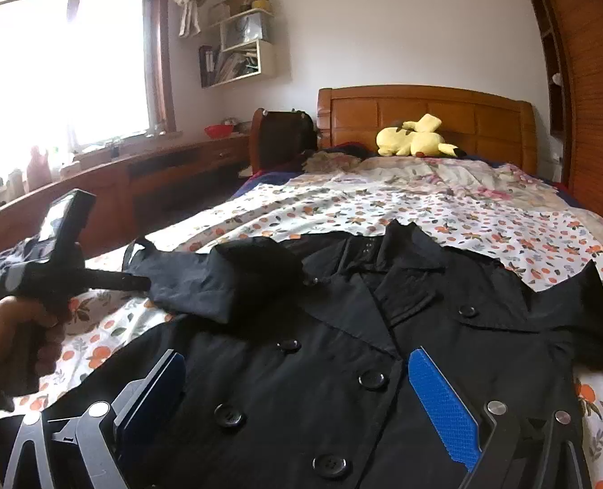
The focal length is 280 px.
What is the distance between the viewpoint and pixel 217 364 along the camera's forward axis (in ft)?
0.819

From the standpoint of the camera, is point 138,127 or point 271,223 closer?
point 271,223

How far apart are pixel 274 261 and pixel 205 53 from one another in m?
2.243

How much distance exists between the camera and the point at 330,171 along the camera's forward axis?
4.500 feet

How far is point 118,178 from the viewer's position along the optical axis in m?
1.037

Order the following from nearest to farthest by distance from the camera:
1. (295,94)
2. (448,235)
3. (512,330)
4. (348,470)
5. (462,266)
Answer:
(348,470), (512,330), (462,266), (448,235), (295,94)

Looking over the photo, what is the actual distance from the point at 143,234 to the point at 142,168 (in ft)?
1.106

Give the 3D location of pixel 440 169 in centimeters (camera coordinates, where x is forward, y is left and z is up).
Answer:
(123.2, -69.3, 39.1)

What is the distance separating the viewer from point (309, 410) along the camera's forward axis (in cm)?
19.8

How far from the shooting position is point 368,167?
1.407 meters

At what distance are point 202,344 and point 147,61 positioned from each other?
7.110 feet

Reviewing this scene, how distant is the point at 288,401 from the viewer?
8.23 inches

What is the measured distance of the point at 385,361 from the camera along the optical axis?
0.802ft

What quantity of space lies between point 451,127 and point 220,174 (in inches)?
58.34

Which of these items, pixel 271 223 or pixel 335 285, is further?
pixel 271 223

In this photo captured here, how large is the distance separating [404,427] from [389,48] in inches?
81.92

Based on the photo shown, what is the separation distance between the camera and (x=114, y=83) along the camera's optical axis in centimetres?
132.8

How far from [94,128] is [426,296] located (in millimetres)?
1949

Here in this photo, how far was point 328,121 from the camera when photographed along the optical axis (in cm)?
179.5

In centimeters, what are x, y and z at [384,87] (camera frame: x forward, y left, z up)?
(158.9, -55.0, 106.7)

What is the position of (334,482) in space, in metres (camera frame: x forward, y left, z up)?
(0.132, -0.023, -0.157)

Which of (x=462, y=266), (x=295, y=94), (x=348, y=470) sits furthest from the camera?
(x=295, y=94)

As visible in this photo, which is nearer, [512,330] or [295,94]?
[512,330]
